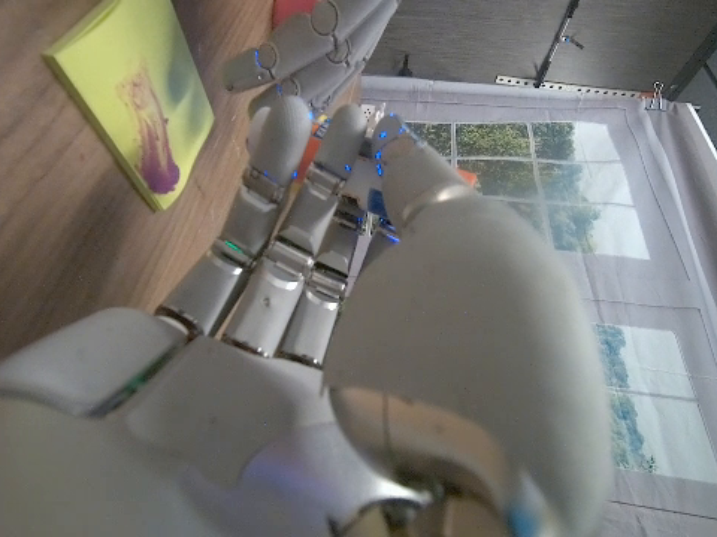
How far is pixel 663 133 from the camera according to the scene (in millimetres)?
916

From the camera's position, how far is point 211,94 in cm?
23.0

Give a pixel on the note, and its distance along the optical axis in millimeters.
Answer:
(138, 91), 161 millimeters

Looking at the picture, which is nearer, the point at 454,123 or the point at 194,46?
the point at 194,46

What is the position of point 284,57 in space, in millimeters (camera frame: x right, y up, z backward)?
(-40, 105, -182)

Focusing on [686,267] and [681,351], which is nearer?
[681,351]

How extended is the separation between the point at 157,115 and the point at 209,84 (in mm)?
65

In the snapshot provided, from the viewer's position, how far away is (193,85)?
20.4cm

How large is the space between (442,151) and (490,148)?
12.6cm

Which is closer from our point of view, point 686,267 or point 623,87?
point 686,267

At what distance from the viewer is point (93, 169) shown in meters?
0.144

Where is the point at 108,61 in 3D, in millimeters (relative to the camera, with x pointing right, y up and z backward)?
(-109, 83, -143)

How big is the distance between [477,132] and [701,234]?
541 mm

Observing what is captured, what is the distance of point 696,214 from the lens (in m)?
0.789

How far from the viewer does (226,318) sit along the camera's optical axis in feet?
0.322

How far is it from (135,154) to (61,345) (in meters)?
0.134

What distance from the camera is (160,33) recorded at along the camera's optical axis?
0.172 meters

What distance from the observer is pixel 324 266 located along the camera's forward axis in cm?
12.1
